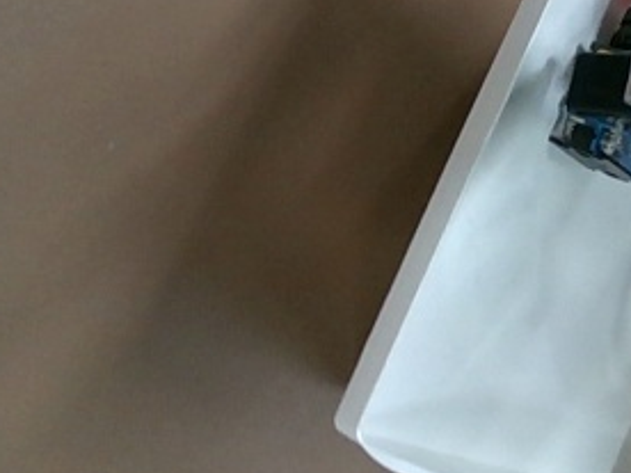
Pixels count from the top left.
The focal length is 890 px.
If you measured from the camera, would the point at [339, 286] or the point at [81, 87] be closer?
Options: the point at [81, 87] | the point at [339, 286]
the point at [81, 87]
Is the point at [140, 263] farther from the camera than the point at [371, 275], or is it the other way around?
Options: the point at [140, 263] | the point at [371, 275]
the point at [371, 275]
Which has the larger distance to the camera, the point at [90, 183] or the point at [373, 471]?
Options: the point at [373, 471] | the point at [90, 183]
the point at [373, 471]
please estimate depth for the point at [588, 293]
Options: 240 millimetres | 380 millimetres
380 millimetres
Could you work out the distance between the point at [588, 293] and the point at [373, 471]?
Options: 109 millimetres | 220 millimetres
220 millimetres
